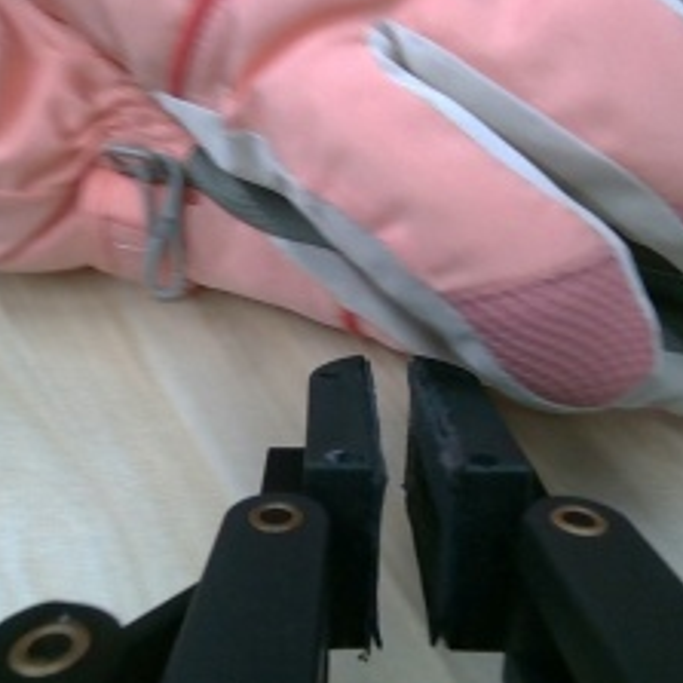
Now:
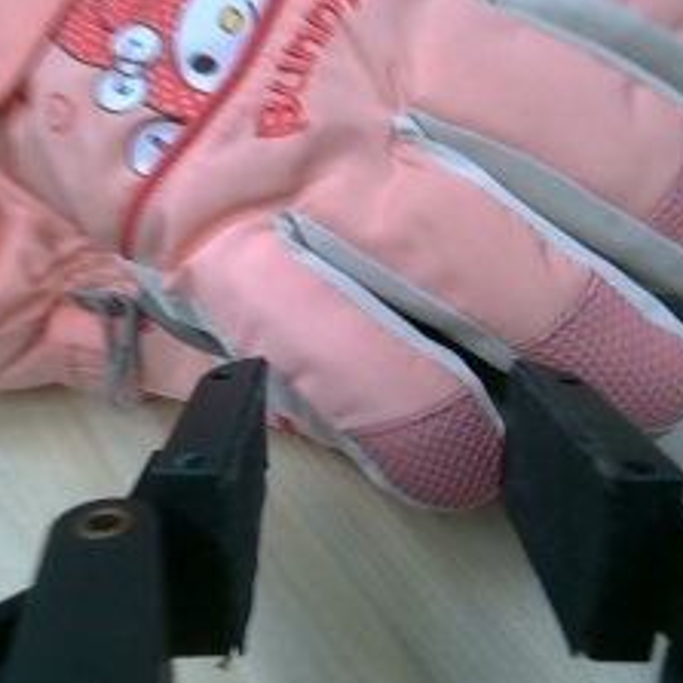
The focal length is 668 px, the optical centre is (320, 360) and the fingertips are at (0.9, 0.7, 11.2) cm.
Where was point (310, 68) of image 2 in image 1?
out of view
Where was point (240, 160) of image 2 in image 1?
out of view
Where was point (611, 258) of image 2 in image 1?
out of view
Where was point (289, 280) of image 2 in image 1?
[383, 103]
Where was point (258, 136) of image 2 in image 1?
out of view
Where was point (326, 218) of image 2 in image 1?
[436, 31]
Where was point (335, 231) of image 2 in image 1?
[448, 46]
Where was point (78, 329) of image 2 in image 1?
[114, 198]
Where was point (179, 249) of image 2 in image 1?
[248, 65]
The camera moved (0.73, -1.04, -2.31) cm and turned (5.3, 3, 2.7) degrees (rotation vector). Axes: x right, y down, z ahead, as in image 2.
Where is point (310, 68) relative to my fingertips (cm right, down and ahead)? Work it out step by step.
In image 1: out of view, so can't triangulate
Estimated depth ≈ 12.3 cm
Right of the camera = (x - centre x) * depth / focal length = (310 - 320) * 12.3 / 668 = -0.2 cm
Down from the camera = (y - centre y) * depth / focal length = (68 - 360) * 12.3 / 668 = -5.4 cm
From the fingertips = (right, down, depth) - fingertips = (-0.2, -5.4, 12.3) - (0.9, 0.7, 11.2) = (-1.1, -6.1, 1.1) cm
If I closed now, would that point be between the fingertips? no
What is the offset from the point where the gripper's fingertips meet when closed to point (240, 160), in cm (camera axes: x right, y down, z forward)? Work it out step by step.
In image 1: out of view, so can't triangulate
Estimated depth ≈ 12.7 cm
Right of the camera = (x - centre x) * depth / focal length = (240 - 320) * 12.7 / 668 = -1.5 cm
Down from the camera = (y - centre y) * depth / focal length = (160 - 360) * 12.7 / 668 = -3.8 cm
From the fingertips = (right, down, depth) - fingertips = (-1.5, -3.8, 12.7) - (0.9, 0.7, 11.2) = (-2.4, -4.5, 1.5) cm
If I closed now, would that point be between the fingertips? no
